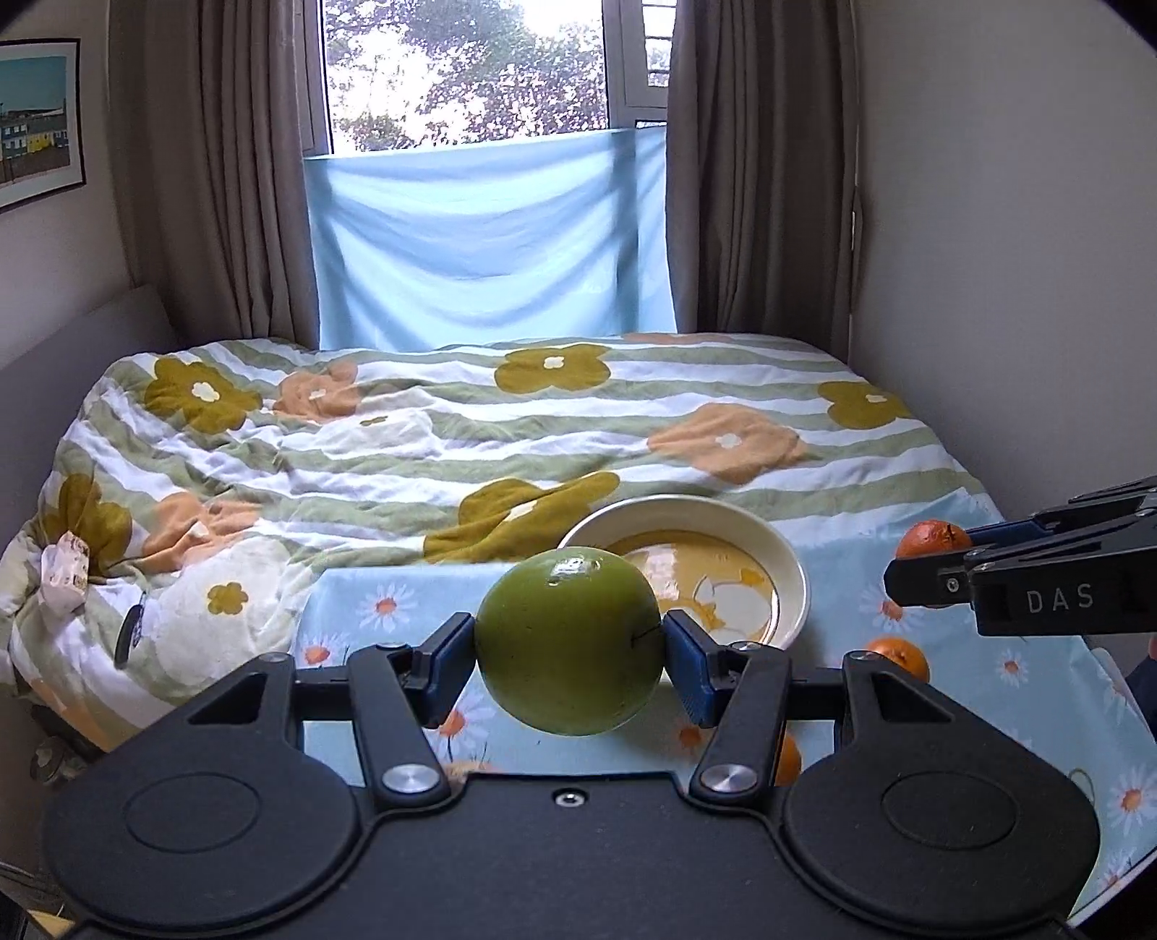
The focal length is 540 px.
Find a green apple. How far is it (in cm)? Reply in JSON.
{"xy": [570, 641], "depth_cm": 12.5}
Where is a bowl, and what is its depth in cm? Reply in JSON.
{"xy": [792, 571], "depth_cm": 40.5}
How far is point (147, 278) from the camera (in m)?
1.23
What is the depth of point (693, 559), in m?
0.46
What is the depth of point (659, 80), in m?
1.23
